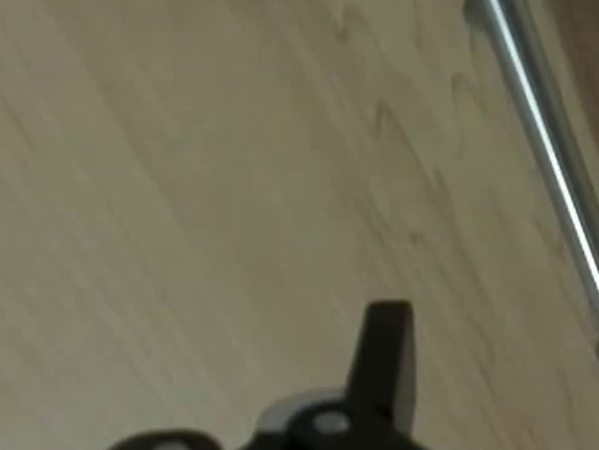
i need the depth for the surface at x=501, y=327 30.2 cm
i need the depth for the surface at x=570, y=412 32.1 cm
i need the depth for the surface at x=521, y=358 30.8 cm
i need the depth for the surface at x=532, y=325 30.4 cm
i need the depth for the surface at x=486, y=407 31.2 cm
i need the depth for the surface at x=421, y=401 30.4 cm
